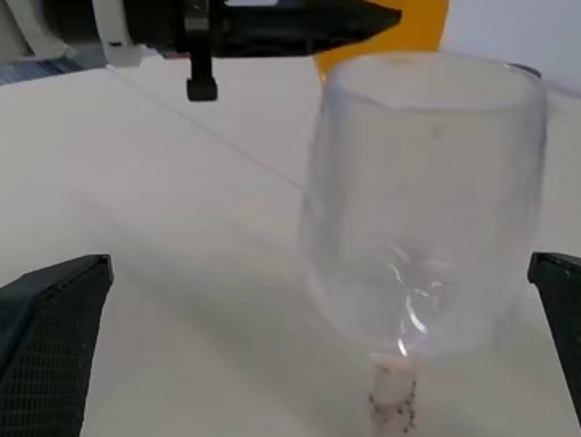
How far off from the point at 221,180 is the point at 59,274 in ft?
1.416

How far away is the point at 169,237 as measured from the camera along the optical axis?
1.429 ft

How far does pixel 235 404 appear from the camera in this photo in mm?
303

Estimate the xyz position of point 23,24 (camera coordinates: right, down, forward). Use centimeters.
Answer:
(-10.8, -7.8, 24.6)

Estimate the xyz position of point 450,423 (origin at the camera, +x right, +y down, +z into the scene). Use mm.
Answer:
(74, 95, 292)

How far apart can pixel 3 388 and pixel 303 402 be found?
25.4 centimetres

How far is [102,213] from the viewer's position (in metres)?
0.465

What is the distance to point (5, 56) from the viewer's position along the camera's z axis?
0.256m

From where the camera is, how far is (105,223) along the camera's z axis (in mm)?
453

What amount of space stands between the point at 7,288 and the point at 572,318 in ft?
0.263

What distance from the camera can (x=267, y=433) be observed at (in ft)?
0.948

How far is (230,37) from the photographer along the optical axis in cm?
25.0

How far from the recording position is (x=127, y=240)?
1.414ft

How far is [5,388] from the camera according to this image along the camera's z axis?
6.3 cm

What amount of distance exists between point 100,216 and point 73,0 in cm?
23.9

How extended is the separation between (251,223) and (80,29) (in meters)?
0.225

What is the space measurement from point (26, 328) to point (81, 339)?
0.018 metres

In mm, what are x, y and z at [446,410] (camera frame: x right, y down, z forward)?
(73, 91, 298)
